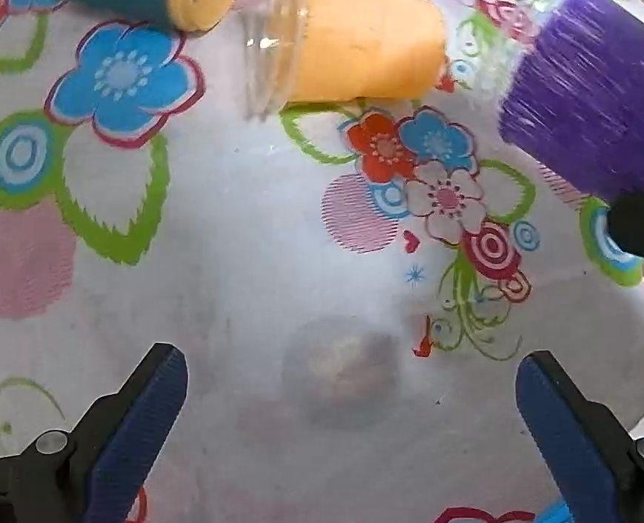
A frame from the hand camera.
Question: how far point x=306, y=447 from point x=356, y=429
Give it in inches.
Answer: 0.8 inches

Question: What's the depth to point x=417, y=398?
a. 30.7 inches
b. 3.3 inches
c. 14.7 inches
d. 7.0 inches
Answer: d

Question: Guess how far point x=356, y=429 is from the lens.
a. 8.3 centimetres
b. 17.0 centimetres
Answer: b

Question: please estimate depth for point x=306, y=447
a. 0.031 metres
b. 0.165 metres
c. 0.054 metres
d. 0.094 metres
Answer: b

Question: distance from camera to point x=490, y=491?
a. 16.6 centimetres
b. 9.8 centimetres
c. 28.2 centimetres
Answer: a

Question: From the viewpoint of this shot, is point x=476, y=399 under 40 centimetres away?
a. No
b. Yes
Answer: b

